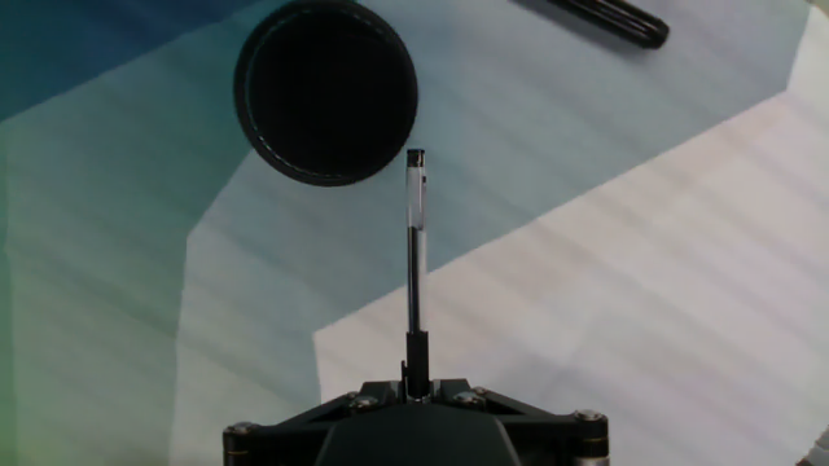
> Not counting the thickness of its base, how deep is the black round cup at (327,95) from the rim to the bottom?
9 centimetres
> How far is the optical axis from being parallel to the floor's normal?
13°
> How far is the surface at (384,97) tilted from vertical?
89°
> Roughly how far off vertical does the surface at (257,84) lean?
0°
